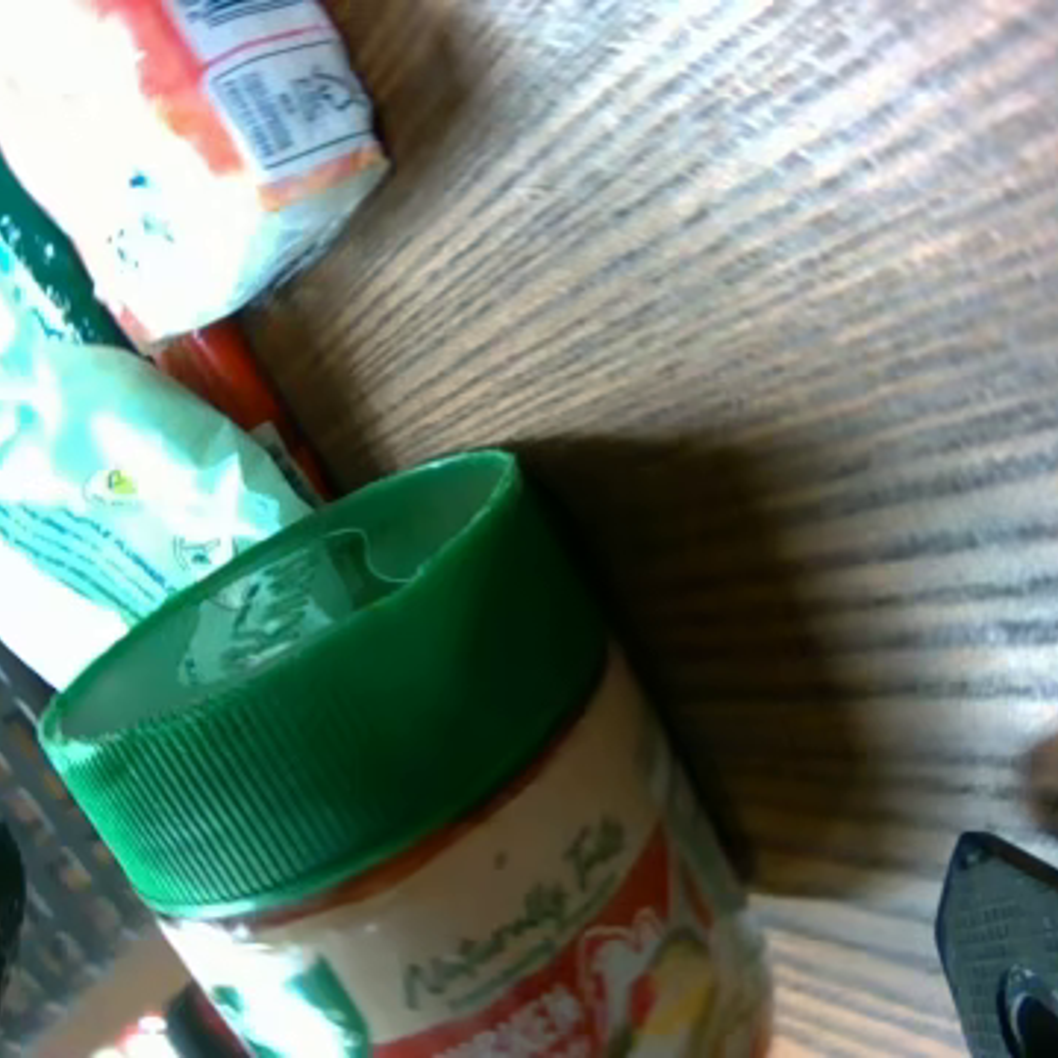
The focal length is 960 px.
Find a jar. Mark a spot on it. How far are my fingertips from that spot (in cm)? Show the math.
Where the fingertips would meet: pixel (479, 876), depth: about 9.5 cm
Jar: pixel (362, 759), depth: about 9.1 cm
Ahead = object depth - fingertip depth = 9.1 - 9.5 = -0.4 cm
Right of the fingertips: about -1.1 cm
Down from the fingertips: about -1.3 cm
Total distance = sqrt(ahead^2 + right^2 + down^2) = sqrt((-0.4)^2 + (-1.1)^2 + (-1.3)^2) = 1.7 cm
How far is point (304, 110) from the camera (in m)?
0.10
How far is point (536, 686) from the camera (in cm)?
9.9
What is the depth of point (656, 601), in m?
0.12
